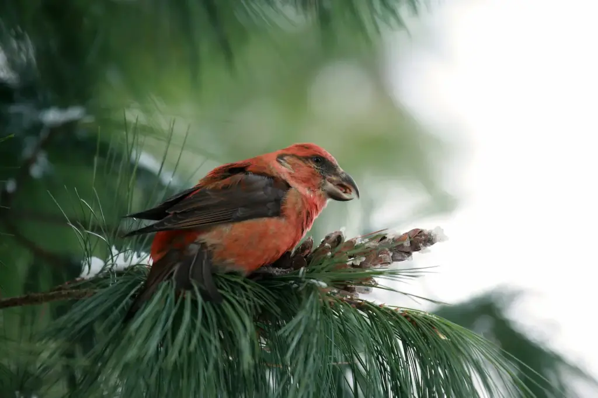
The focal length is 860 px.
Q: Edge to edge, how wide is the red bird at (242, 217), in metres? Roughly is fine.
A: approx. 0.07 metres
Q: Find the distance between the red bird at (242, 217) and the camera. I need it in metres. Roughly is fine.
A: approx. 0.53 metres
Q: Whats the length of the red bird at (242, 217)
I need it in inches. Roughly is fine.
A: approx. 6 inches
